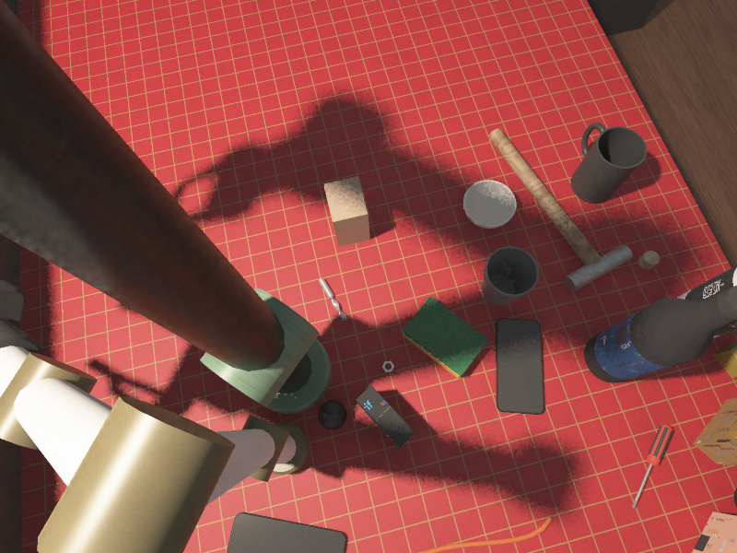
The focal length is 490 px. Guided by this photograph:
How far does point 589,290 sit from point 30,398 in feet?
2.419

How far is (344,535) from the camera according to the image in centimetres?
67.4

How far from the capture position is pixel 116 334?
0.789m

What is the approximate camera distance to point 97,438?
0.646 ft

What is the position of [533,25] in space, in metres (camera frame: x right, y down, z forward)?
(0.325, -0.493, 0.971)

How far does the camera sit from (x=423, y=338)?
739 mm

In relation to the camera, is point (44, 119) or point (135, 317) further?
point (135, 317)

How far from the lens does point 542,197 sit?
32.24 inches

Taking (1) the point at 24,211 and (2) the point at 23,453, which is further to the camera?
(2) the point at 23,453

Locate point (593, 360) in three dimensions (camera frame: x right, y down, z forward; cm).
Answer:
(32.8, 12.3, 72.0)

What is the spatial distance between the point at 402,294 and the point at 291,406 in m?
0.244

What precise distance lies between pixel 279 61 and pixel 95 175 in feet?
2.737

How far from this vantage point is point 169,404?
29.50 inches

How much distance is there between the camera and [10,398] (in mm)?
356

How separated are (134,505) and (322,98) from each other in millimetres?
860

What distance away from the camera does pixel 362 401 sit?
0.664 meters

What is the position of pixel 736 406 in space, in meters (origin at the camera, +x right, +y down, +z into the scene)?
(0.509, 0.180, 0.684)

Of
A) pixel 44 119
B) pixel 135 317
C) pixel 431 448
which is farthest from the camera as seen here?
pixel 135 317

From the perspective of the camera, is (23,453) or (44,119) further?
(23,453)

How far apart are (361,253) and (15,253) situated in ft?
1.912

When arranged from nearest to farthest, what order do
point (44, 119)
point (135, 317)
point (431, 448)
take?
point (44, 119) → point (431, 448) → point (135, 317)

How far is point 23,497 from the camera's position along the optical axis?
0.712 metres

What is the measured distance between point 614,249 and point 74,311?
87.7 centimetres
